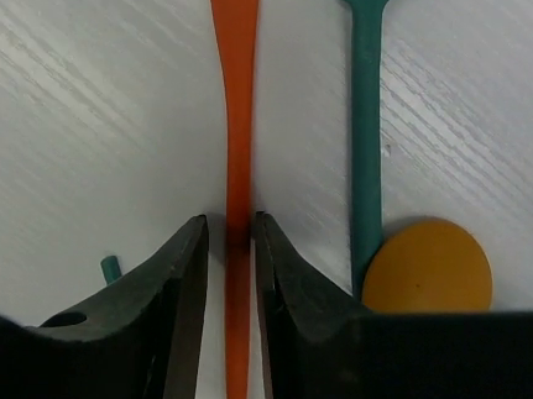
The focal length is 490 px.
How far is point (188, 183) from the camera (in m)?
0.14
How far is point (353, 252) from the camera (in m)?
0.15
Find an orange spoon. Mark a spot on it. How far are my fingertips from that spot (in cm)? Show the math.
Where the fingertips would meet: at (231, 223), depth ~ 14.9 cm
Orange spoon: at (428, 267), depth ~ 14.2 cm
Forward = object depth - fingertip depth = 14.2 - 14.9 = -0.7 cm
Right of the fingertips ~ 5.8 cm
Down from the fingertips ~ 1.2 cm
Total distance = sqrt(forward**2 + right**2 + down**2) = sqrt((-0.7)**2 + 5.8**2 + 1.2**2) = 6.0 cm
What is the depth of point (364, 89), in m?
0.13
